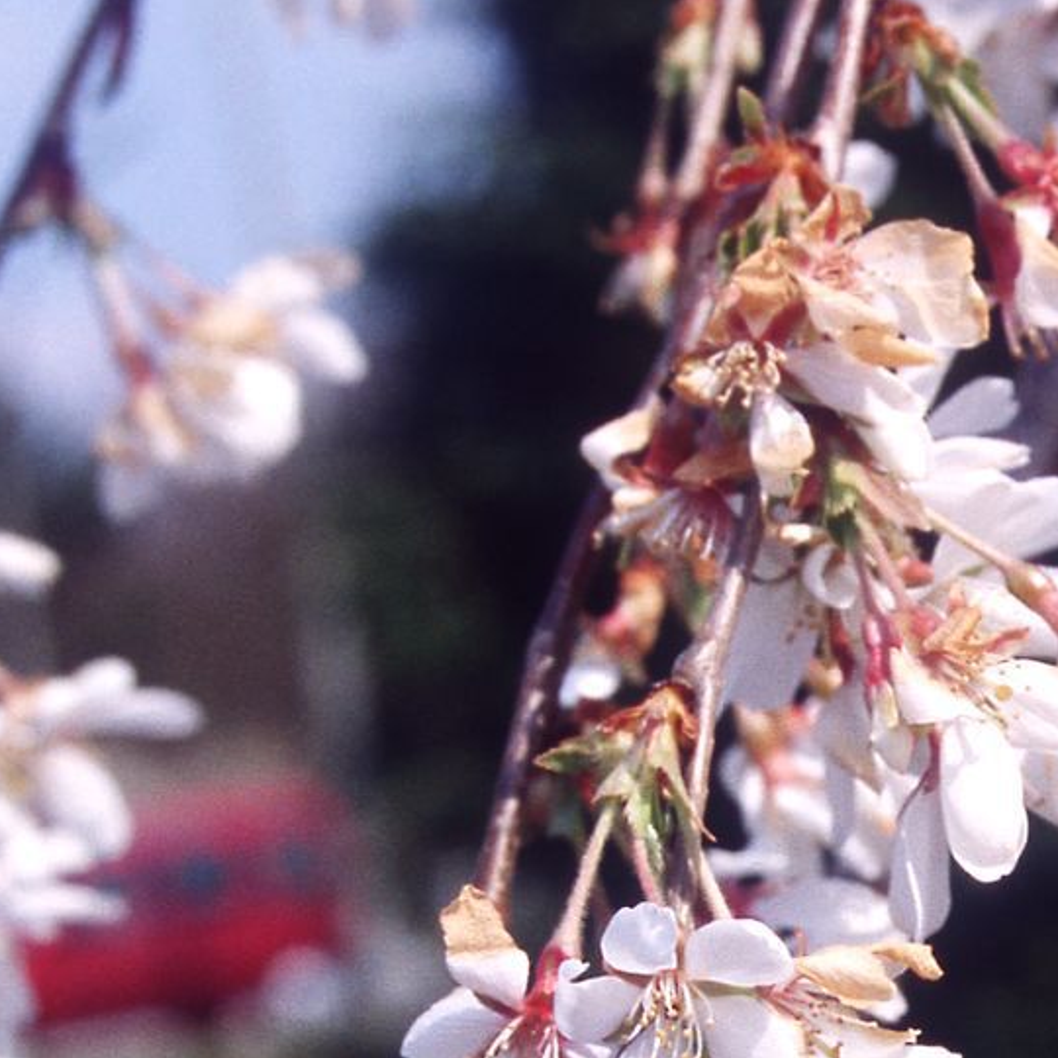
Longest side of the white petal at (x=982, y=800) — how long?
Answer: Roughly 1.2 cm.
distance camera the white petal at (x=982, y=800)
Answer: Roughly 24.9 cm.
